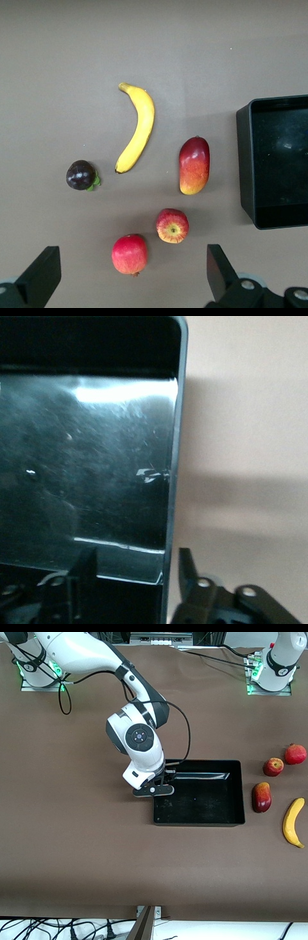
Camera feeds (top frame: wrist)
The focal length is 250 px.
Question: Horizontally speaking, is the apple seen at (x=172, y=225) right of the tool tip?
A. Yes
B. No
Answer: A

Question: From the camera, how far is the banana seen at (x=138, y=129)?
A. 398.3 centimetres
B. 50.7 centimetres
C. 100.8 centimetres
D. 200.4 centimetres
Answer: B

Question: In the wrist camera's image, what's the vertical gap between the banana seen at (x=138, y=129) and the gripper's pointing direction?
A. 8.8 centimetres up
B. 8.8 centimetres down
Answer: A

